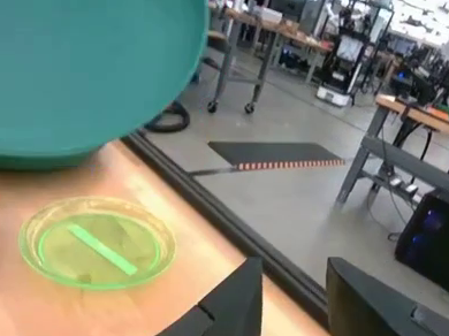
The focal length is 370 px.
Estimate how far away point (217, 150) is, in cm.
304.6
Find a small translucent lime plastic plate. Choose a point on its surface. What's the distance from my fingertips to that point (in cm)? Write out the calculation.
Where the fingertips would meet: at (292, 272), depth ≈ 10.9 cm
Small translucent lime plastic plate: at (96, 245), depth ≈ 40.1 cm
Forward = object depth − fingertip depth = 40.1 − 10.9 = 29.2 cm
Right of the fingertips ≈ -18.3 cm
Down from the fingertips ≈ 2.1 cm
Straight-line distance = √(forward² + right² + down²) = √(29.2² + (-18.3)² + 2.1²) = 34.5 cm
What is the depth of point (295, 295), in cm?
42.4
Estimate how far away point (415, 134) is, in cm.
304.5
